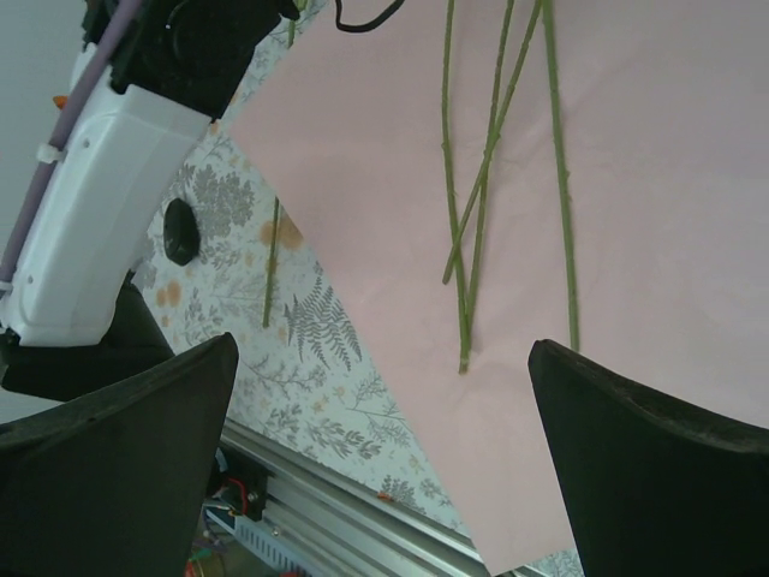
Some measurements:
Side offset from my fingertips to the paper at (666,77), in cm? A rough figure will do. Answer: 18 cm to the right.
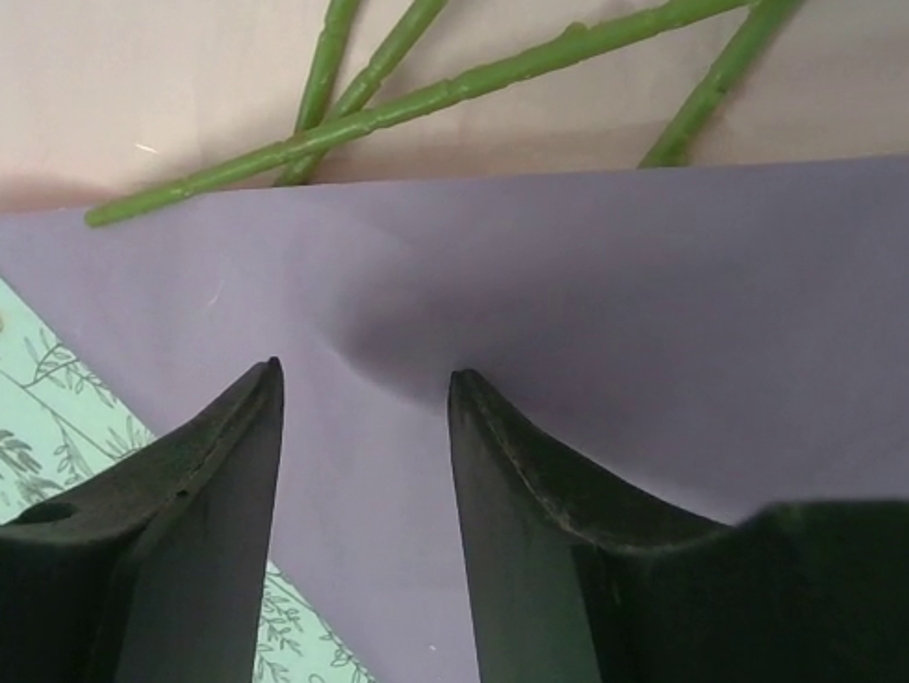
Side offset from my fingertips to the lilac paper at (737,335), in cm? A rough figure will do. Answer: 7 cm to the right.
